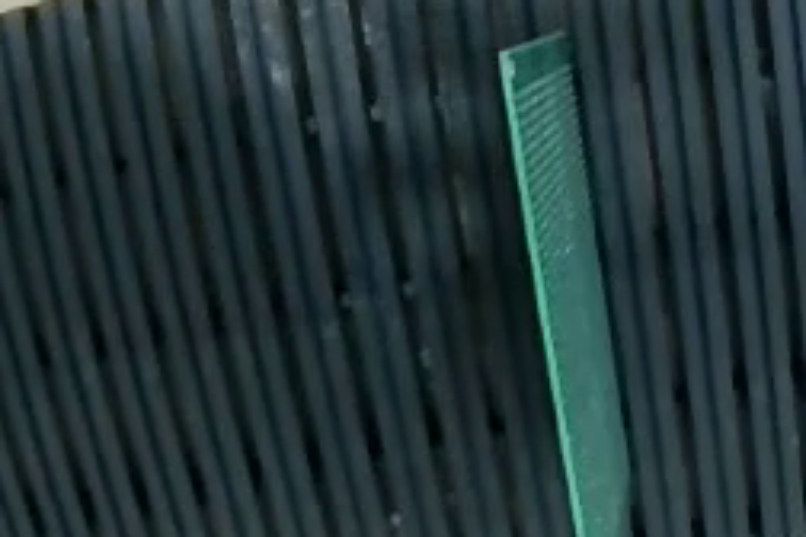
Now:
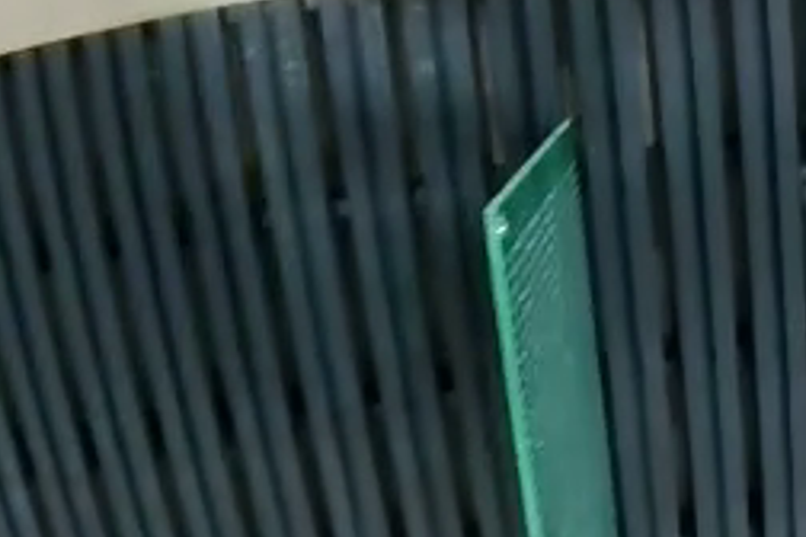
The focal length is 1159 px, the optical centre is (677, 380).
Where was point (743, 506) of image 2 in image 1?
[727, 369]
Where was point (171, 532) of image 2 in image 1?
[226, 404]
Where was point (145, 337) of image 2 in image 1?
[208, 227]
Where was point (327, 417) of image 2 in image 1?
[365, 293]
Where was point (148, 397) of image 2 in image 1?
[209, 283]
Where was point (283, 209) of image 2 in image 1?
[327, 113]
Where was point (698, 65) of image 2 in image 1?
out of view
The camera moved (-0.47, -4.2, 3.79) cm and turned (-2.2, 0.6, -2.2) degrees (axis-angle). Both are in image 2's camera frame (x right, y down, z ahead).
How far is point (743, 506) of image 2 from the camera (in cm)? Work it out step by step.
In image 1: (727, 369)
Lens distortion: small
Without the rotation = (727, 369) rotated by (2.2, -0.6, 2.2) degrees = (716, 326)
Disparity in y = 326 - 506 = -180 px
Pixels from centre = 326 - 380 = -54 px
Depth = (focal length * move down - pixels from centre * move ahead) / disparity = (1159 * (-4.2) - (-54) * 3.79) / (-180) = (-4867.8 - (-204.66)) / (-180) = -4663.14 / (-180) = 25.9 cm
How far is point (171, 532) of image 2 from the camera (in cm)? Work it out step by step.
In image 1: (226, 404)
Lens distortion: too large to triangulate
Depth ~ 23.4 cm
